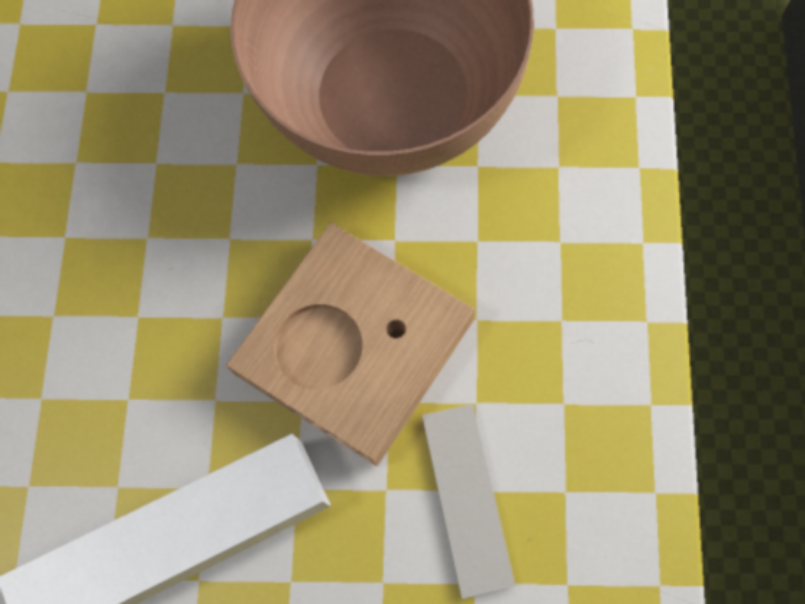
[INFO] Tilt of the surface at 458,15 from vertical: 39 degrees
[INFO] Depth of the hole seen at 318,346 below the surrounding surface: 0.5 centimeters
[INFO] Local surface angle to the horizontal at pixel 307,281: 0 degrees
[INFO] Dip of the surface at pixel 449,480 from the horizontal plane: 0 degrees
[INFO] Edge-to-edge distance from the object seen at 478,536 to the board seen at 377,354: 0.5 centimeters
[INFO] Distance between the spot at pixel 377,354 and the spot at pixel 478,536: 9.1 centimeters
